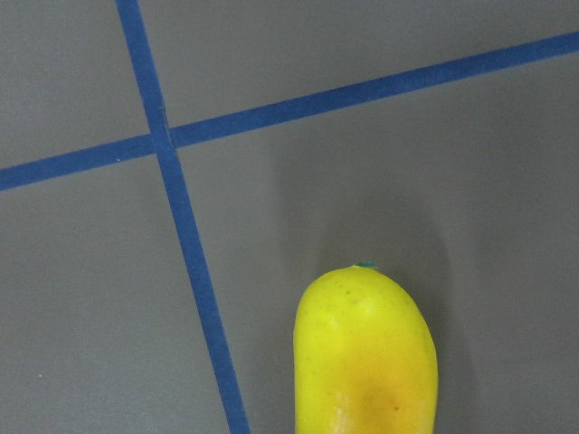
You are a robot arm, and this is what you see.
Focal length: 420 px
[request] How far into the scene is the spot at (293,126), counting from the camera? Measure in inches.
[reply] Roughly 7.9 in.
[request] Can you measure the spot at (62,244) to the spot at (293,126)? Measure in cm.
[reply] Roughly 12.4 cm in a straight line.
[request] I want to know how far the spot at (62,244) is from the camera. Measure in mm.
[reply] Roughly 201 mm.
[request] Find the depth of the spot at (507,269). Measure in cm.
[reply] Roughly 21.1 cm from the viewpoint.
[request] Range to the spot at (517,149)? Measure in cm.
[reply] About 20.6 cm from the camera.
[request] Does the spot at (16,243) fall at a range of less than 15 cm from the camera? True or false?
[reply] false
